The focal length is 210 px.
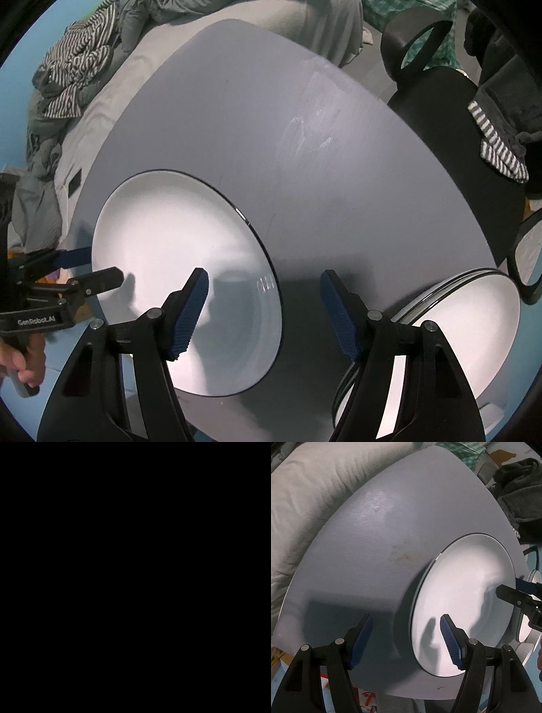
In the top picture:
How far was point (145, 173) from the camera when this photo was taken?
4.60 inches

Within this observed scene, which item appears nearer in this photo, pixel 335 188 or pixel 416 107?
pixel 335 188

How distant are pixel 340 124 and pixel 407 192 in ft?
0.203

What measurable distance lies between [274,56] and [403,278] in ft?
0.611

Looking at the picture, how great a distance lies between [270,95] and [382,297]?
0.516 ft

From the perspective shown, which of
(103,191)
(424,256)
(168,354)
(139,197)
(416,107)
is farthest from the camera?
(416,107)

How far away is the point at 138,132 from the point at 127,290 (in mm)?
144

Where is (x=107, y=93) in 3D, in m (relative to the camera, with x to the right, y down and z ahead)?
(-0.571, -0.467, 0.503)

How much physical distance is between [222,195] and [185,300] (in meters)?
0.056

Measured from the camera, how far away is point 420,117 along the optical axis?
0.275 meters

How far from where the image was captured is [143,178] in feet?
0.389

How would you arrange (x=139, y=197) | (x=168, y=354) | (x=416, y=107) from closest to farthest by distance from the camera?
(x=168, y=354), (x=139, y=197), (x=416, y=107)

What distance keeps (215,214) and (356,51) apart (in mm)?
1049

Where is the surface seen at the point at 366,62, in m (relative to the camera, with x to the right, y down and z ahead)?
(0.491, -0.750, 0.687)

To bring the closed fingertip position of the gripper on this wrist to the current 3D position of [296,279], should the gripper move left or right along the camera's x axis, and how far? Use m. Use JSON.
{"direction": "right", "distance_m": 0.020}

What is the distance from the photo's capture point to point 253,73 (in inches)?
5.12

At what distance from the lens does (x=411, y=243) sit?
4.34 inches

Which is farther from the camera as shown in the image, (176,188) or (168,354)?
(176,188)

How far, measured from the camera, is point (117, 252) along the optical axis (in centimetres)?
14.5

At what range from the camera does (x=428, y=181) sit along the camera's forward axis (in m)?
0.105

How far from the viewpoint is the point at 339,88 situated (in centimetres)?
11.7

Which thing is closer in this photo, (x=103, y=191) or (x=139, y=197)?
(x=139, y=197)

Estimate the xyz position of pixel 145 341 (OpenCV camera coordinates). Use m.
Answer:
(-0.043, 0.044, 0.058)

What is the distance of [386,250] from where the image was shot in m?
0.115

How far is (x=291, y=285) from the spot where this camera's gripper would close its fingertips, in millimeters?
18

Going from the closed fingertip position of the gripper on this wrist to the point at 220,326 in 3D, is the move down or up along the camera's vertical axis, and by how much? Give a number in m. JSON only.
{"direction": "down", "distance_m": 0.041}

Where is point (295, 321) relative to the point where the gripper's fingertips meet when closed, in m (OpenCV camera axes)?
(0.021, 0.032, 0.002)
